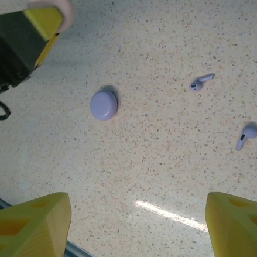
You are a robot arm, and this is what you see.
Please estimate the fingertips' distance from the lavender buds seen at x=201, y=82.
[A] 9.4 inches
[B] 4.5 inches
A
